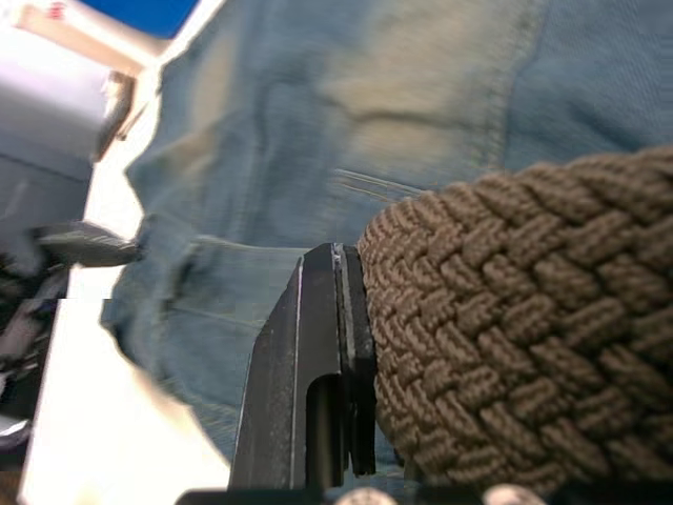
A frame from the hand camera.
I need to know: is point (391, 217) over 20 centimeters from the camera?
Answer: no
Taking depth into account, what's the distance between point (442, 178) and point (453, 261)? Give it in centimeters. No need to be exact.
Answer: 13
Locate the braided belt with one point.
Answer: (504, 347)
